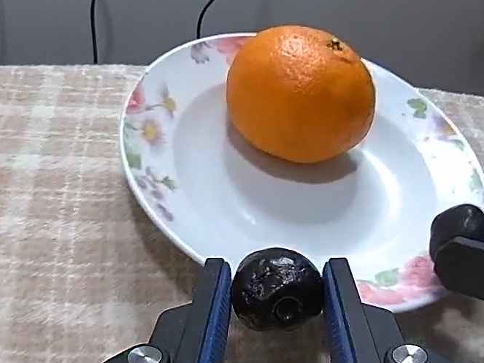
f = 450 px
Query: So to get the flowered white plate at (149, 139) to the small dark wrinkled fruit at (277, 292), are we moving it closer to the camera or farther from the camera?
(A) farther (B) closer
Result: (B)
Query: The large orange at (301, 93) is the target. Which way does the flowered white plate at (149, 139) have to move in the image to reach it, right or left?
(A) right (B) left
Result: (A)
Query: Is the large orange at (301, 93) narrow enough relative to a 93 millimeters gripper opening?
(A) Yes (B) No
Result: (A)
Query: When the large orange at (301, 93) is the comparison point, does the small dark wrinkled fruit at (277, 292) sit farther from the camera or closer to it?
(A) farther (B) closer
Result: (B)
